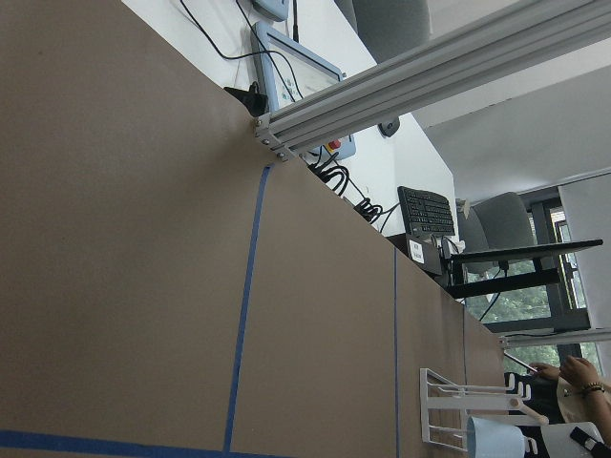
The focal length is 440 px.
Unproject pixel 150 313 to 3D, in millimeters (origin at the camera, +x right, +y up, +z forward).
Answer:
(-139, -73, 398)

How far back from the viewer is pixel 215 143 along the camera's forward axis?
517 mm

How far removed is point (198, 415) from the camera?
417 mm

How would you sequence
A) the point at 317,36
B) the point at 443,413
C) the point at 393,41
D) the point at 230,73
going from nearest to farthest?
1. the point at 230,73
2. the point at 443,413
3. the point at 317,36
4. the point at 393,41

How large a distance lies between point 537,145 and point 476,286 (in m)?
1.591

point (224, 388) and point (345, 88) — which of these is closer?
point (224, 388)

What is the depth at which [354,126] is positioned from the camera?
1.792ft

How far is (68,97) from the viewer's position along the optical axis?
377 millimetres

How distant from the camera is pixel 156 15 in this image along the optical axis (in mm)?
628

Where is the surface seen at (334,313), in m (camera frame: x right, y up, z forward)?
(0.042, -0.121, 0.655)

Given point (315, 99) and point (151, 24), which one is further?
point (151, 24)

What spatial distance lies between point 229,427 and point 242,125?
353mm

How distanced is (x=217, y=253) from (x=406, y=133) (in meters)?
1.099

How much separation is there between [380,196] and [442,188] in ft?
1.949

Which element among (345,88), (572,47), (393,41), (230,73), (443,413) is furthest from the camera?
(393,41)

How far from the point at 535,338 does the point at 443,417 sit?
2.068 ft

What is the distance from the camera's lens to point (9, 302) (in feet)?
1.008

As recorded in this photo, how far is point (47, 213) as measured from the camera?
1.123ft

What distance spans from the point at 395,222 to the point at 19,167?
0.978m

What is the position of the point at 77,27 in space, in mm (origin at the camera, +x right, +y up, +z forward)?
(-206, 184, 398)

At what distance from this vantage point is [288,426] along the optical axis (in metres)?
0.518

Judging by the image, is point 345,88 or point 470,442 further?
point 470,442

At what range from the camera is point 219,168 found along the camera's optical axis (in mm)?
513
